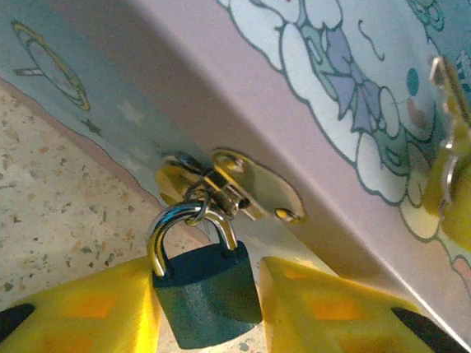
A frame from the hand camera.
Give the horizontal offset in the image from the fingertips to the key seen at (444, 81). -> I'd say 0.036 m to the right.
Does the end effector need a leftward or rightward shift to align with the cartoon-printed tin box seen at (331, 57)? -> The cartoon-printed tin box seen at (331, 57)? right.
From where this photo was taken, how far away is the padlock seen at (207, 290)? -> I'd estimate 0.080 m.
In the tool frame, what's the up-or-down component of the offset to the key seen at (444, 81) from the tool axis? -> I'd say 0.061 m up.
